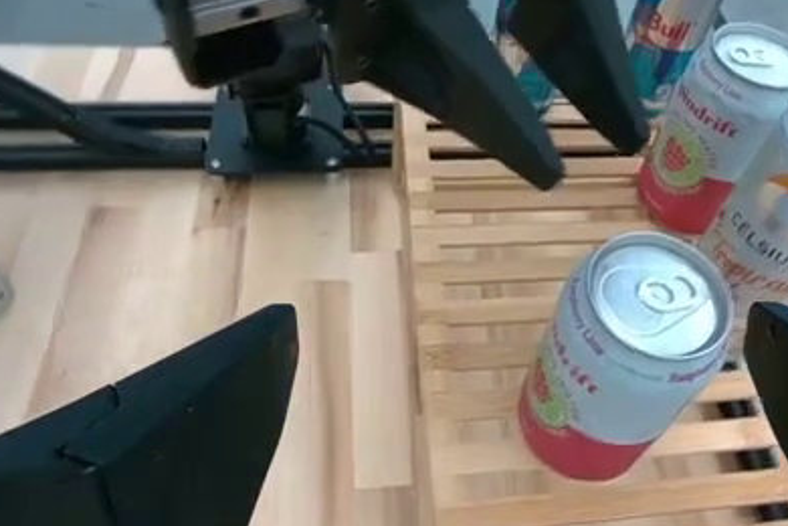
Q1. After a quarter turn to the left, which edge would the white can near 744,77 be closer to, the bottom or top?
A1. top

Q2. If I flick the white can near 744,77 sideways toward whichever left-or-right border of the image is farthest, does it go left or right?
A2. left

